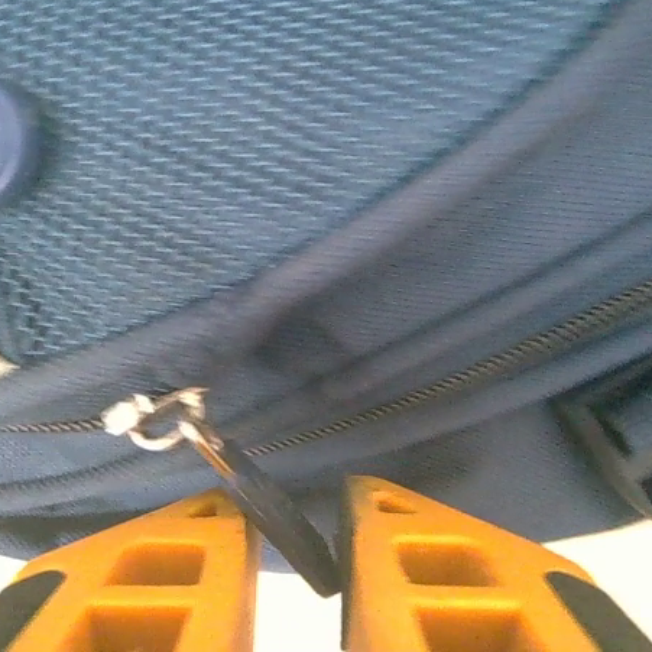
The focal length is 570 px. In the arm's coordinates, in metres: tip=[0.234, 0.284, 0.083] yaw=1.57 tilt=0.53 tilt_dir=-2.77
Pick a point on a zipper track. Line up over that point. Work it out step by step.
Zipper track: at (537, 340)
Spot straight below the gripper: (305, 506)
Error right in the image ≈ 0.036 m
Error up in the image ≈ 0.027 m
Image right, in the arm's axes = (cos(yaw), sin(yaw)) = (cos(1.57), sin(1.57)) = (0.001, 1.000)
Image up, in the arm's axes = (-sin(yaw), cos(yaw)) = (-1.000, 0.001)
Move = error right * image right + error up * image up = 0.036 * (0.001, 1.000) + 0.027 * (-1.000, 0.001) = (-0.027, 0.036) m
Goal = tip + move = (0.234, 0.284) + (-0.027, 0.036) = (0.207, 0.320) m
Length of the move = sqrt((-0.027)^2 + 0.036^2) = 0.045 m
Already lined up (within 0.02 m)? 0.045 >= 0.02, so no
